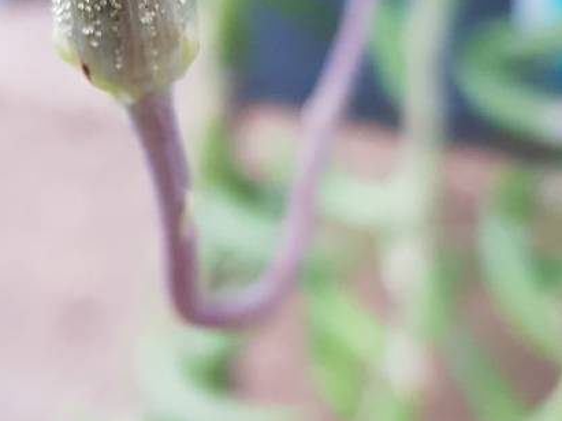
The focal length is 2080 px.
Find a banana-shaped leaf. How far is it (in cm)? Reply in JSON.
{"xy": [521, 272], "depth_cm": 18.6}
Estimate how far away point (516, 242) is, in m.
0.19
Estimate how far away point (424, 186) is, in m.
0.19
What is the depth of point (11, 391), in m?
0.24
